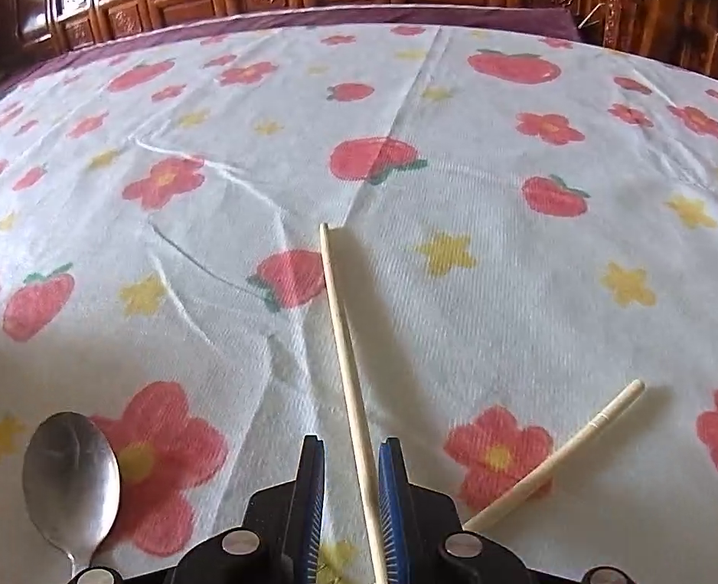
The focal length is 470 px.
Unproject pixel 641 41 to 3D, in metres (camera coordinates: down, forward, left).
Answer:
(-0.329, 0.462, -0.359)

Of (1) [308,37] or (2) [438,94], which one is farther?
(1) [308,37]

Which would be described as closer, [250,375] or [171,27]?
[250,375]

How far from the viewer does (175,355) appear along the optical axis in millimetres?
175

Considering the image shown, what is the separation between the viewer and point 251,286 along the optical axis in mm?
196

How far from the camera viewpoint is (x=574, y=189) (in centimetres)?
22.5

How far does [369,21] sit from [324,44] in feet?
1.651

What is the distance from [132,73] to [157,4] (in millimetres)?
935

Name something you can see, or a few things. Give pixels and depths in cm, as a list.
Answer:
- chopstick (349, 372): 16.0 cm
- tablecloth (507, 280): 18.6 cm

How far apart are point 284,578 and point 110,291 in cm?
18.0

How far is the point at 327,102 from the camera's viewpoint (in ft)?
1.037

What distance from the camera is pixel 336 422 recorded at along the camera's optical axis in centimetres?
15.0

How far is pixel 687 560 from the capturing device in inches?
4.01

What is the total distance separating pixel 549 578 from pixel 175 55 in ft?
1.895

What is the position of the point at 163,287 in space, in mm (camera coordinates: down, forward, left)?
(-4, 202, 89)

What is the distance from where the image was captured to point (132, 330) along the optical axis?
0.186 meters

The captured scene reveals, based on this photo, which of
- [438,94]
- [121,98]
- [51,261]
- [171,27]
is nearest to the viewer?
[51,261]

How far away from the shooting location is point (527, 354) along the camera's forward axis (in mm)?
161
